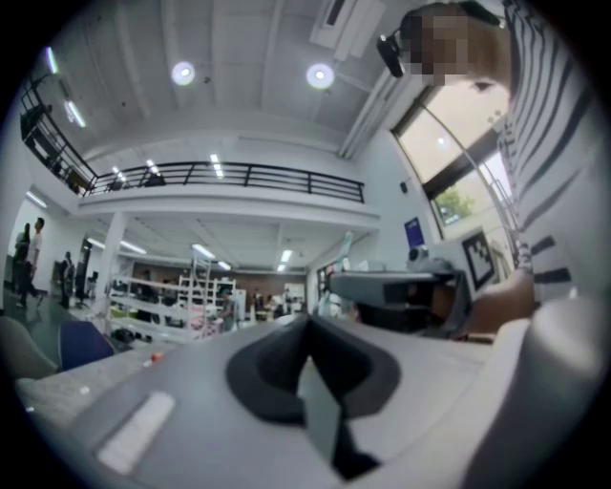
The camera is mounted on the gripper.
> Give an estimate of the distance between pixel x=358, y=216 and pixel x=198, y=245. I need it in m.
approx 3.96 metres
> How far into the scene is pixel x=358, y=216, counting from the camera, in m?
About 2.66 metres from the camera.
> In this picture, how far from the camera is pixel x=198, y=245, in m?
Its depth is about 3.29 metres.
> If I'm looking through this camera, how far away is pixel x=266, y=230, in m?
It's roughly 3.44 metres from the lens.
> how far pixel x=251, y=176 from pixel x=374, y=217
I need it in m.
Around 2.65 metres.
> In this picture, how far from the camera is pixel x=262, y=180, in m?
2.63 metres.
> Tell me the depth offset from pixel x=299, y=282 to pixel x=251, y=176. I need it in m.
Roughly -4.09 metres.
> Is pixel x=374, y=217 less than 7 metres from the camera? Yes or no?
Yes
